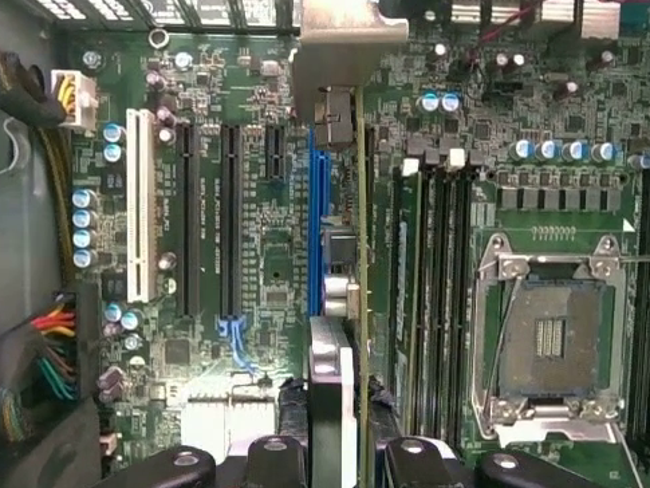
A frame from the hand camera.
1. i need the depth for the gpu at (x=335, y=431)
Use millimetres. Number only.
134
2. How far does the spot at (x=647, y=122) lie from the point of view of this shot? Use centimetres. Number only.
26.1
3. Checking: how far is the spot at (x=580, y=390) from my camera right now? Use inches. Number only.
10.5
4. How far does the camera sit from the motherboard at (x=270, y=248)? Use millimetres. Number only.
251
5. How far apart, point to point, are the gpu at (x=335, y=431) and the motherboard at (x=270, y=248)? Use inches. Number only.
5.1
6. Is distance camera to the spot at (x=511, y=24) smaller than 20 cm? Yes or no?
no
